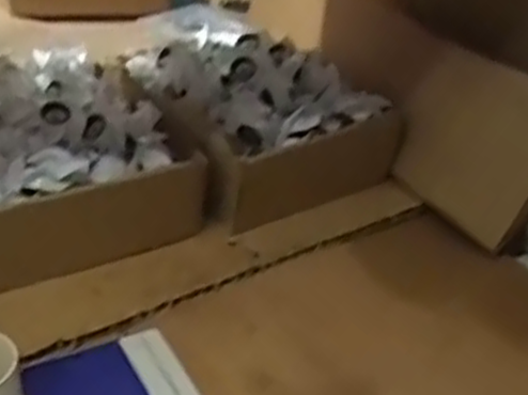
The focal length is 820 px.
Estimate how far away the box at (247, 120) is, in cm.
72.1
